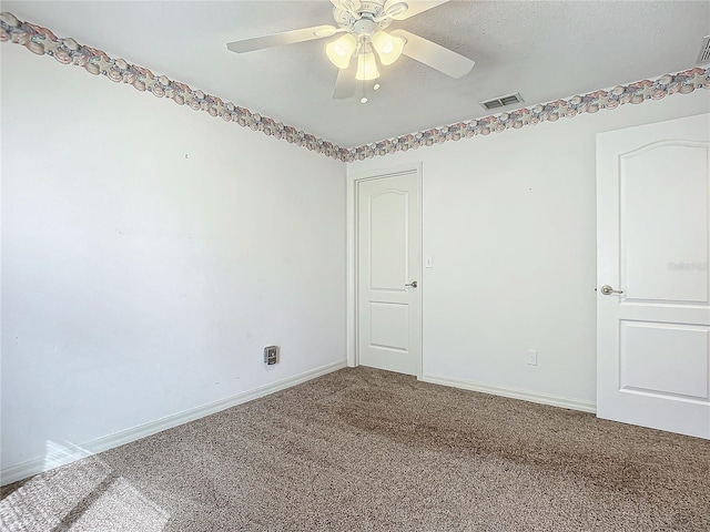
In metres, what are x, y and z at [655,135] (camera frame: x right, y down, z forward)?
(1.93, -0.84, 2.46)

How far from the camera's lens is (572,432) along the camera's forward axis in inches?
95.6

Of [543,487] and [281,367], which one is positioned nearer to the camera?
[543,487]

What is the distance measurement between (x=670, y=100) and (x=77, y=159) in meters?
3.67

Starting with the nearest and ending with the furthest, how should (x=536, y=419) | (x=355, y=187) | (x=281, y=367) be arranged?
(x=536, y=419) < (x=281, y=367) < (x=355, y=187)

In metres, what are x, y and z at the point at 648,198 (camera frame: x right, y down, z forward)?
(1.91, -0.44, 2.49)

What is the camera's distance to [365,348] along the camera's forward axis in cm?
405

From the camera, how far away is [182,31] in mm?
2039

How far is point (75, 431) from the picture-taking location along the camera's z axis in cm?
211

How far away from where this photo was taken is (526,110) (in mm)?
3012

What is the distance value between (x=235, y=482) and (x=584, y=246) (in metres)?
2.72

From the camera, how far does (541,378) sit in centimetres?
297

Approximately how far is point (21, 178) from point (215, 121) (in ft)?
4.18

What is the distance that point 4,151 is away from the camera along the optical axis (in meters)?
1.87

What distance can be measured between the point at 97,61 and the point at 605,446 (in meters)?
3.69

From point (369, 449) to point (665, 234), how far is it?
7.50 ft

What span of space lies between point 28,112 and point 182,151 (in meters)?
0.82

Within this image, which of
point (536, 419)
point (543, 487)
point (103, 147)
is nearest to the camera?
point (543, 487)

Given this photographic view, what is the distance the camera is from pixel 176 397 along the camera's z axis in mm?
2566

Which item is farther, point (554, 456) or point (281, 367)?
point (281, 367)

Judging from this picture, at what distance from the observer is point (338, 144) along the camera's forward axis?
393cm

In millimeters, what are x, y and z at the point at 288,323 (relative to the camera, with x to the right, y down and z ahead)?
(-586, 507, 3400)

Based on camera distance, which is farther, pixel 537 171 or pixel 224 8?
pixel 537 171
